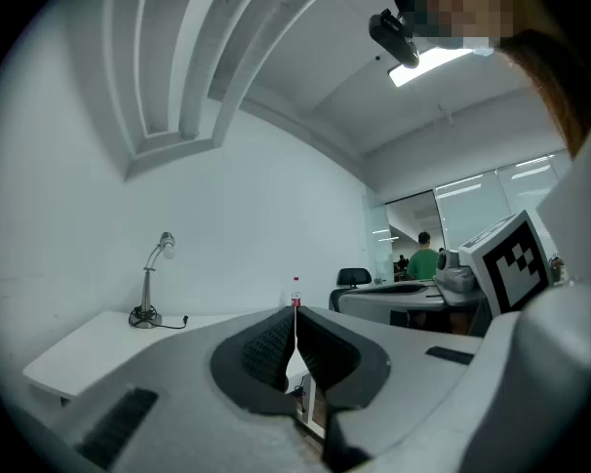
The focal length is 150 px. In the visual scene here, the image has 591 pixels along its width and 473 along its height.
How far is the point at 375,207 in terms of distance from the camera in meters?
2.167

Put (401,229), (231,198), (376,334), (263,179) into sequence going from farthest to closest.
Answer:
(401,229)
(263,179)
(231,198)
(376,334)

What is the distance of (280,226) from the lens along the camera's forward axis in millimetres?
1085

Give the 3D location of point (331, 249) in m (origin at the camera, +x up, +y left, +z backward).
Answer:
(-0.122, -0.341, -1.387)

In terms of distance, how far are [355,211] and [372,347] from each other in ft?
6.310

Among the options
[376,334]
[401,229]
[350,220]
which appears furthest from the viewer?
[401,229]

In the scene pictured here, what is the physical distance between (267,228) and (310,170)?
80.4 cm

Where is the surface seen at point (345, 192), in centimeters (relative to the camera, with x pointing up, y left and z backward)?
(54.3, -62.1, -172.7)

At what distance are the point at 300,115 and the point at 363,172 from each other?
151.4 centimetres

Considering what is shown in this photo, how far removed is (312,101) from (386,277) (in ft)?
9.077

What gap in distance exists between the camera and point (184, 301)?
64.4 cm

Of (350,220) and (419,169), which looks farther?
(419,169)

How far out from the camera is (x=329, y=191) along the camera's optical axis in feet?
4.989

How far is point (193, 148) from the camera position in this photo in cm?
77.3

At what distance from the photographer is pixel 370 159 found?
8.344 ft

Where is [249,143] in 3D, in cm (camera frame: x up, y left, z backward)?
(74.1, 36.9, -103.1)

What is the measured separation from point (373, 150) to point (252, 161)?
2641 millimetres

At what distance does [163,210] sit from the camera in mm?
645

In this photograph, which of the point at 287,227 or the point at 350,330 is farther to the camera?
the point at 287,227

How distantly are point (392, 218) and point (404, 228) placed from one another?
919 mm

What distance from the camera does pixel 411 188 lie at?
2.021m

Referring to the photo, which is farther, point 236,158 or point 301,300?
point 301,300

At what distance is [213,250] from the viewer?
785mm
